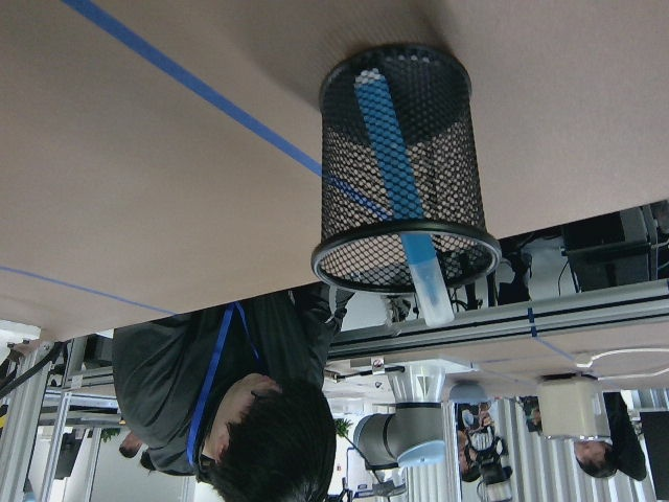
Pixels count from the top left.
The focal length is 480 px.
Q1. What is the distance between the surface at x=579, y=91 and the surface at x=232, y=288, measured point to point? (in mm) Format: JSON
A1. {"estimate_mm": 441}

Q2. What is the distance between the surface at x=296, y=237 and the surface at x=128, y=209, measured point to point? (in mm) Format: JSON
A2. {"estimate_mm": 145}

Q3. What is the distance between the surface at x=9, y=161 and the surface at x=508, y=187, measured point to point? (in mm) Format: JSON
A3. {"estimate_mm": 351}

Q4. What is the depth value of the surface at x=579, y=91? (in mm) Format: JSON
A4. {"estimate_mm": 261}

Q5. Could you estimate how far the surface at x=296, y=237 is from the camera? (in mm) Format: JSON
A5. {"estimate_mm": 448}

